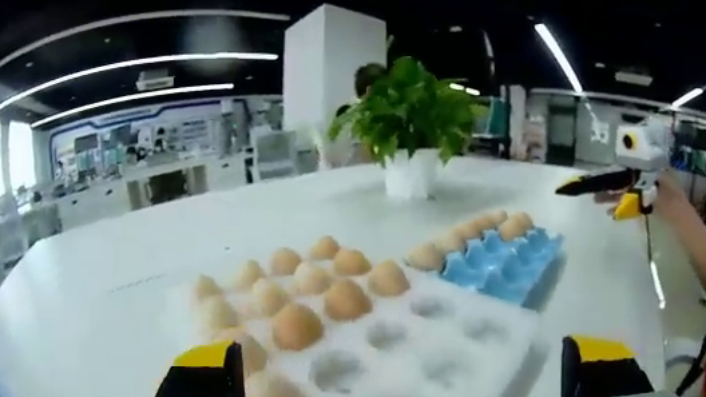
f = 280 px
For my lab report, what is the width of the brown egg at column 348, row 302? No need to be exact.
4 cm
